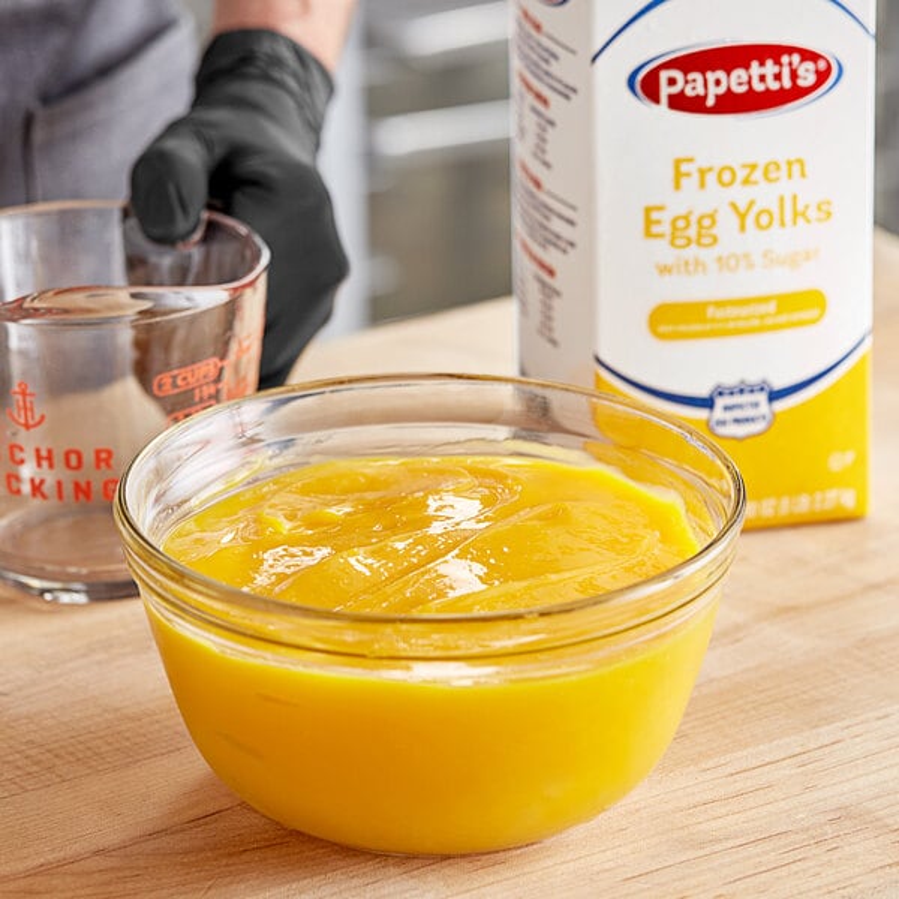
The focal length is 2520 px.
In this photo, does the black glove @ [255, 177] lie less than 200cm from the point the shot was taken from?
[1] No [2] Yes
[2] Yes
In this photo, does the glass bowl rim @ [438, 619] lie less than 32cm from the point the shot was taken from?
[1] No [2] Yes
[1] No
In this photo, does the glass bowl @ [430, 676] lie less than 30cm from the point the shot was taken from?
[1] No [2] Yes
[1] No
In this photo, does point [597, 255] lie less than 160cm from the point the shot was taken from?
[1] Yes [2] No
[1] Yes
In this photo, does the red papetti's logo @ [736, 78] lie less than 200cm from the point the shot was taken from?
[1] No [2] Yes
[2] Yes
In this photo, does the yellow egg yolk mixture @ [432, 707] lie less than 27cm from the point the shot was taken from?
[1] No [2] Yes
[1] No
